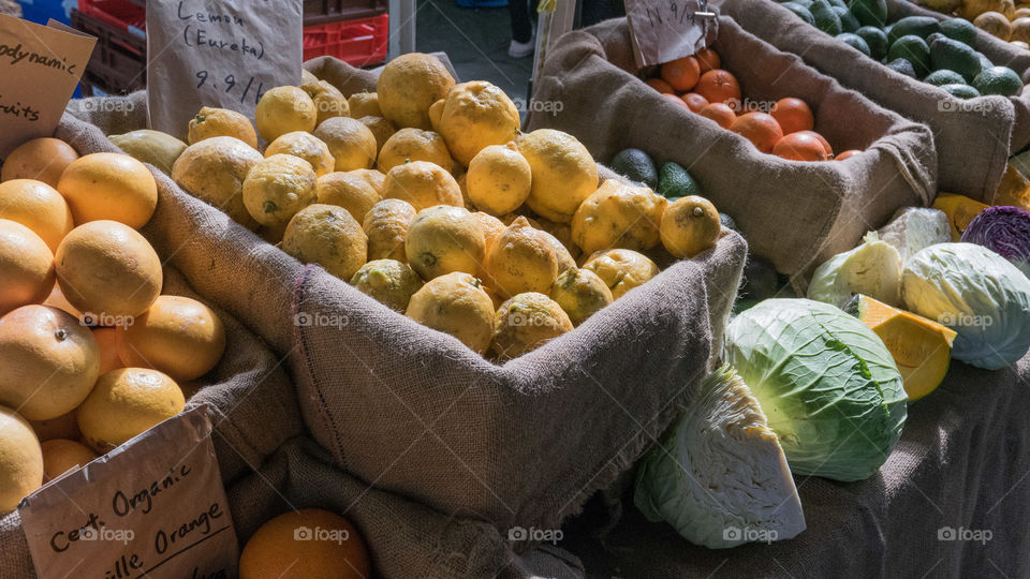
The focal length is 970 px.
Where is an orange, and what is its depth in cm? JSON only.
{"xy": [174, 339], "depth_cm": 74.3}
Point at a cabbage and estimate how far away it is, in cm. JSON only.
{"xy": [721, 471], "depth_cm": 84.1}
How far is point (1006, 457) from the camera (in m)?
1.141
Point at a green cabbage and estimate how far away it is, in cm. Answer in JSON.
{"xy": [820, 385], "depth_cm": 88.2}
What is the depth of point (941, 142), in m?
1.307
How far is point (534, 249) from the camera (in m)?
0.779
